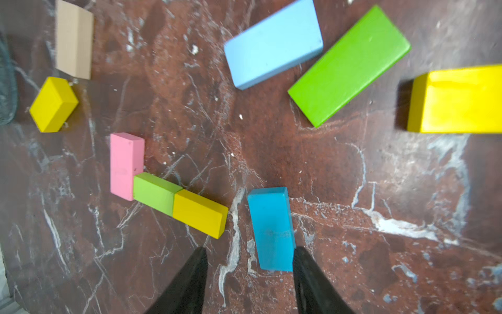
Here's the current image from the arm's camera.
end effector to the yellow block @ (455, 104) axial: 0.029 metres
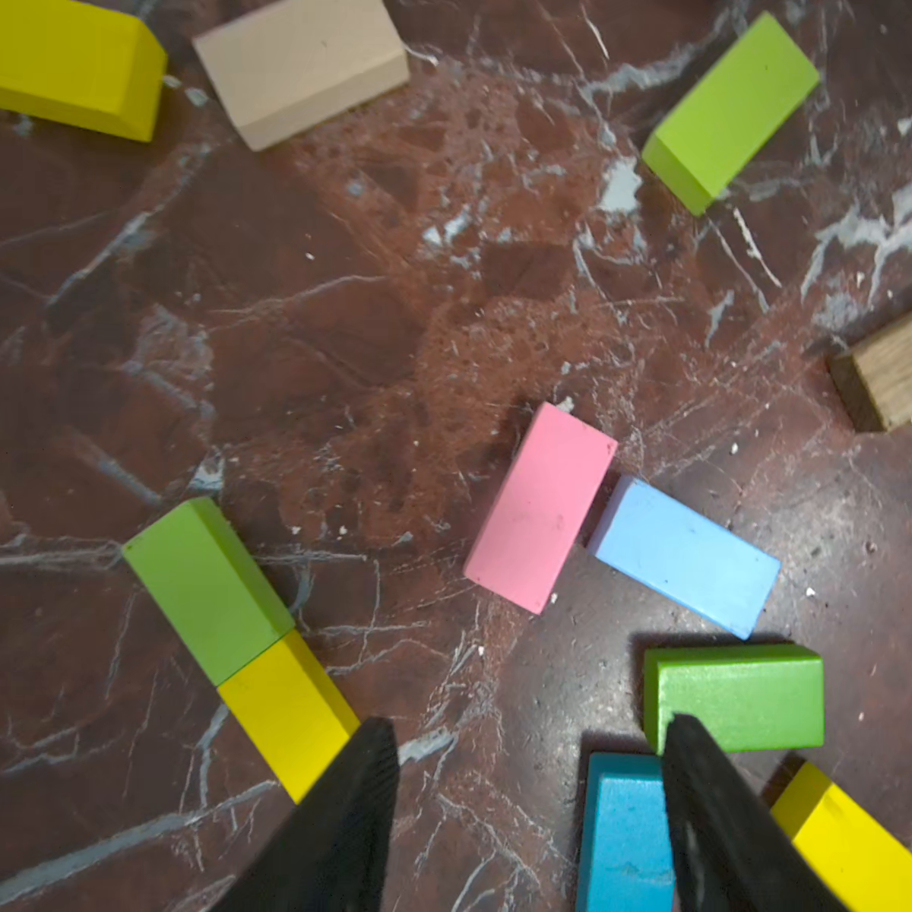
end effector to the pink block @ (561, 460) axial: 0.088 metres
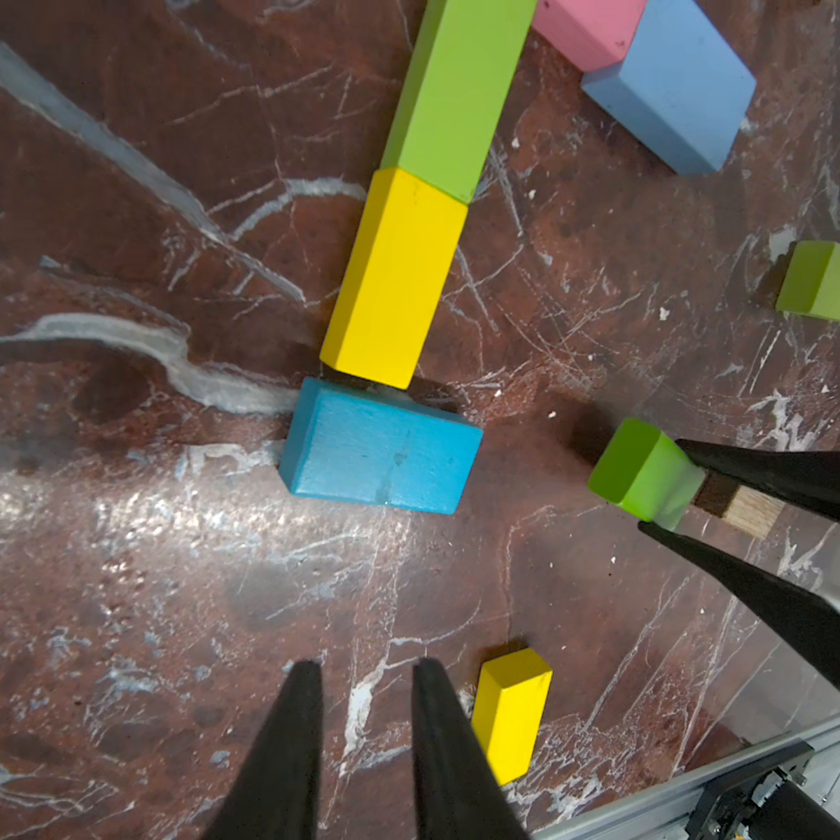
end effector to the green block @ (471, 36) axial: 0.080 metres
